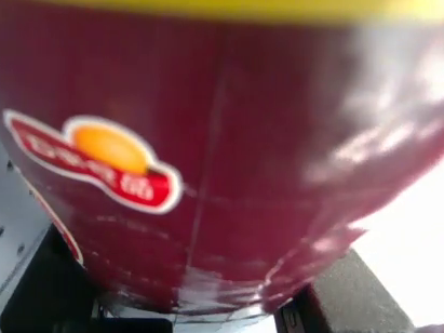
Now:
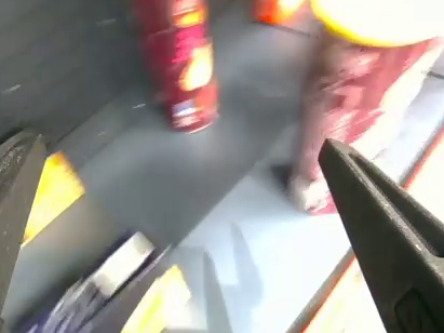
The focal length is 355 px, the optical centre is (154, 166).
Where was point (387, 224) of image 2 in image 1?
on the gripper
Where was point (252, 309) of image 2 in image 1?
out of view
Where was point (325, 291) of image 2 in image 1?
out of view
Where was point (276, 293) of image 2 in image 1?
out of view
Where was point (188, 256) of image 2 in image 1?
out of view
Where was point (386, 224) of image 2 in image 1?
on the gripper
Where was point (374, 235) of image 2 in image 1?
on the gripper
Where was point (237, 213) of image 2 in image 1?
out of view
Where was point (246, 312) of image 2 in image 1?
out of view
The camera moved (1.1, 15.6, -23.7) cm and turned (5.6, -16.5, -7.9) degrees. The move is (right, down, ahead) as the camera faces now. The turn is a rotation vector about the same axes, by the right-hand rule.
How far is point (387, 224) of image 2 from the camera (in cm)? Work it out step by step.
Same point in image 1: it moves with the camera, so can't triangulate
Depth by eye ≈ 8.7 cm
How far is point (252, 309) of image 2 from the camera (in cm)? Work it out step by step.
Same point in image 1: out of view, so can't triangulate
Depth by eye ≈ 29.9 cm
